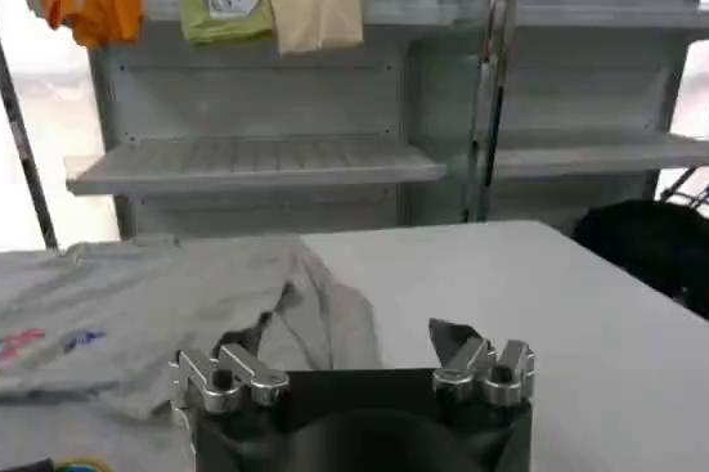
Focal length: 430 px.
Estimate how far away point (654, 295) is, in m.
0.40
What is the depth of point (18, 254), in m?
0.47
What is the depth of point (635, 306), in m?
0.38
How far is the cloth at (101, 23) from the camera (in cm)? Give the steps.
Actual size ≈ 17.7 cm
Edges: (49, 23), (140, 23)
Size in pixels = 140 − 49 = 91 px
Distance from the camera = focal length × actual size ÷ size in pixels = 430 × 17.7 ÷ 91 = 83.6 cm
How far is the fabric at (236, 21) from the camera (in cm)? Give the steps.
Actual size ≈ 18.3 cm
Edges: (182, 21), (272, 21)
Size in pixels = 272 − 182 = 90 px
Distance from the camera = focal length × actual size ÷ size in pixels = 430 × 18.3 ÷ 90 = 87.4 cm
